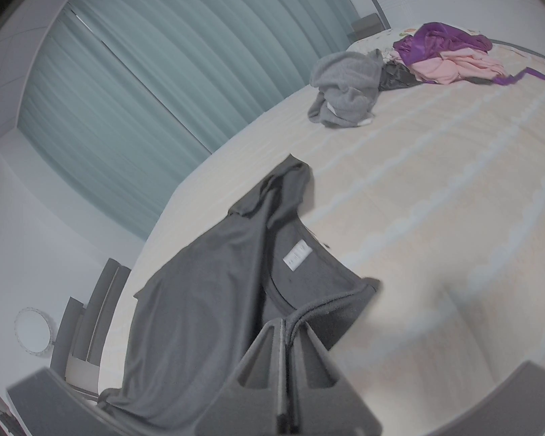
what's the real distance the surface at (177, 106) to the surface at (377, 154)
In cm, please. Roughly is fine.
159 centimeters.
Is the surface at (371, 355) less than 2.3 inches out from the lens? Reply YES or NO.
NO.
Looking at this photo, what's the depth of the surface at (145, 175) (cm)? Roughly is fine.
155 centimeters.
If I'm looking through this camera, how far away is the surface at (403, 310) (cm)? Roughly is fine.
9 centimeters.
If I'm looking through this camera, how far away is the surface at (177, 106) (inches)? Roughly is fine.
47 inches.
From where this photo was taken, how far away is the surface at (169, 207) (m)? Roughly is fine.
1.01 meters.
